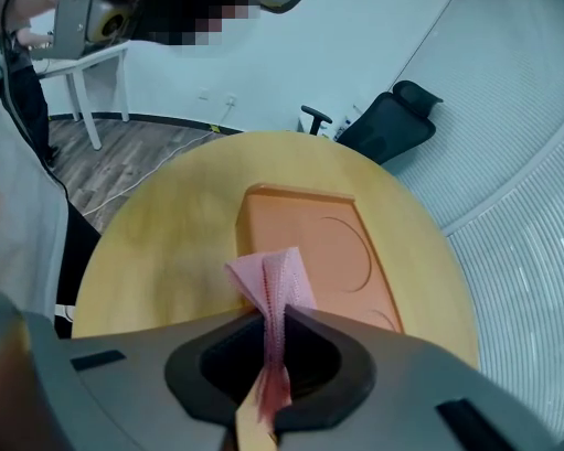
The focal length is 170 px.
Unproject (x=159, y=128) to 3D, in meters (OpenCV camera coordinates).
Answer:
(-1.258, -1.002, 1.342)

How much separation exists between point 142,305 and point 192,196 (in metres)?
0.152

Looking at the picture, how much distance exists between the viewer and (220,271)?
0.181m

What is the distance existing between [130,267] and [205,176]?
0.548ft

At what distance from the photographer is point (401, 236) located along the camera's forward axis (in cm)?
36.7

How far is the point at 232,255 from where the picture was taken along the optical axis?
19.7 cm

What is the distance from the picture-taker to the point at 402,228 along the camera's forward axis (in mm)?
391

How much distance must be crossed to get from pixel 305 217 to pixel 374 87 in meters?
1.741

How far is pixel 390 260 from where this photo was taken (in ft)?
0.991

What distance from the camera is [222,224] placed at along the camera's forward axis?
0.214m

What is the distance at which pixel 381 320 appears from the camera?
0.462 ft

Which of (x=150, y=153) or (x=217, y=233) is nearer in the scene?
(x=217, y=233)

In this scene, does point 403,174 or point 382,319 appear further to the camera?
point 403,174

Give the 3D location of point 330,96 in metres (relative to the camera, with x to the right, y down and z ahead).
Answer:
(0.442, -1.173, 1.262)

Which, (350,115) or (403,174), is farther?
(350,115)

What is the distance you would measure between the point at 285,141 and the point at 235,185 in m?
0.219

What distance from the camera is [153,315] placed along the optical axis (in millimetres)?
131

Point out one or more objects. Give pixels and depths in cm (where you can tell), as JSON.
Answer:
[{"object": "cloth", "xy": [273, 283]}, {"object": "box", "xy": [309, 239], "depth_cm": 16.2}]
